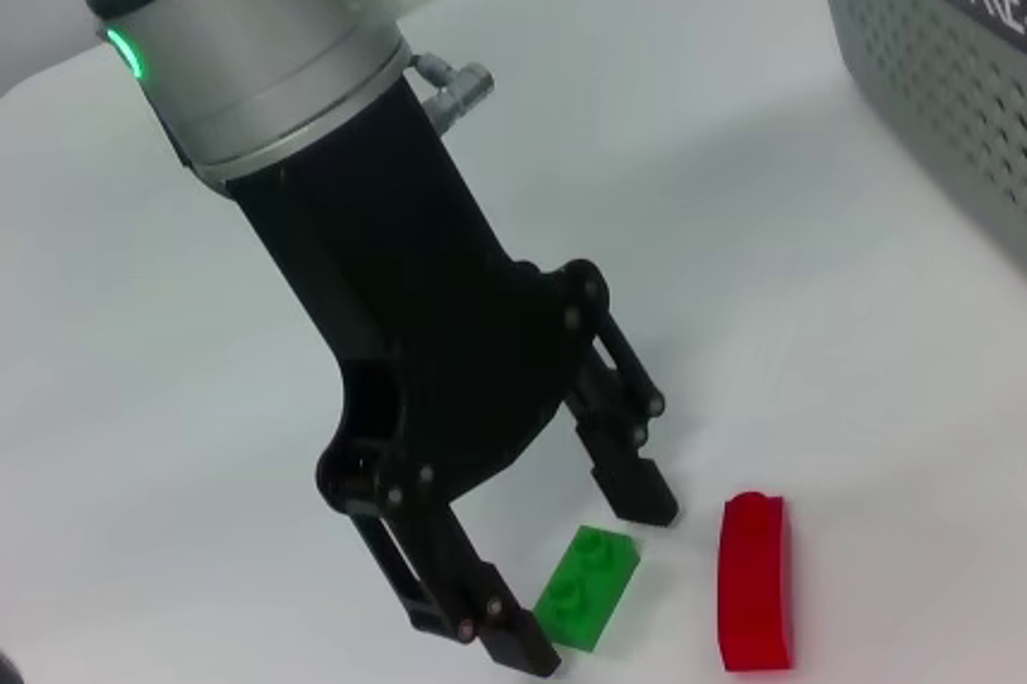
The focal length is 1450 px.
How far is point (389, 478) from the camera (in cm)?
31.9
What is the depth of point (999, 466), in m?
0.371
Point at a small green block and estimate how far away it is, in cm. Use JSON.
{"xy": [586, 582], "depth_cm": 38.0}
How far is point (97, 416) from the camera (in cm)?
53.5
